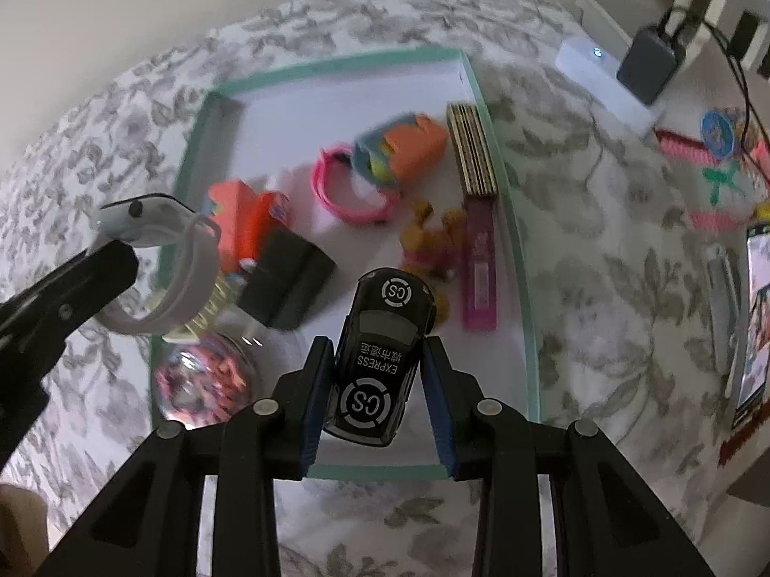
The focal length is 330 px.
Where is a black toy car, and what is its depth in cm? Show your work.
Pixel: (378, 357)
Opposite edges: (338, 344), (416, 369)
Apparent size = sqrt((416 - 338)**2 + (369 - 344)**2) = 82 px
Physical size ~ 3.0 cm
Depth = focal length * physical size / apparent size = 330 * 3.0 / 82 = 12.1 cm
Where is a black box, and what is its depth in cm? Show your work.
Pixel: (290, 278)
Opposite edges: (257, 320), (308, 241)
Apparent size = sqrt((308 - 257)**2 + (320 - 241)**2) = 94 px
Physical size ~ 5.0 cm
Depth = focal length * physical size / apparent size = 330 * 5.0 / 94 = 17.6 cm
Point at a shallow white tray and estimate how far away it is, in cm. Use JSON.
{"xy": [525, 310], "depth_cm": 16.3}
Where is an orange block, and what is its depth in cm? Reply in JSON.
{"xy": [239, 219], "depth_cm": 20.7}
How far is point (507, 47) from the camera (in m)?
0.260
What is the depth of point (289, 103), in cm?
26.1
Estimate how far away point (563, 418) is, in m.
0.159
